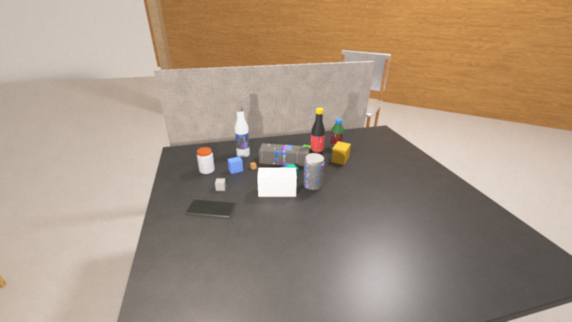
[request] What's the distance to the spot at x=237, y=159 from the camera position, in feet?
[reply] About 3.9 feet.
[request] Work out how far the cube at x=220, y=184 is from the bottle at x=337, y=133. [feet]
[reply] About 2.0 feet.
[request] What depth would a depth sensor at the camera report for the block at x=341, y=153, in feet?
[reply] About 4.1 feet.
